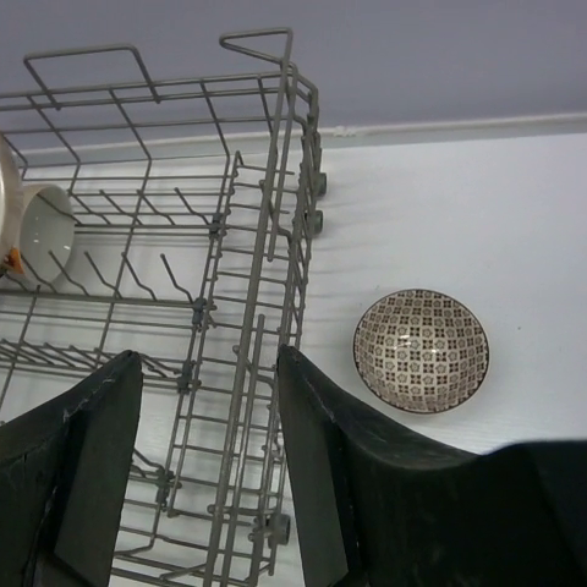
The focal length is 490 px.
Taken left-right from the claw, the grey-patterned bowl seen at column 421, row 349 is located 8.0 inches to the right.
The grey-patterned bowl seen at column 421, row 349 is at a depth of 19.2 inches.
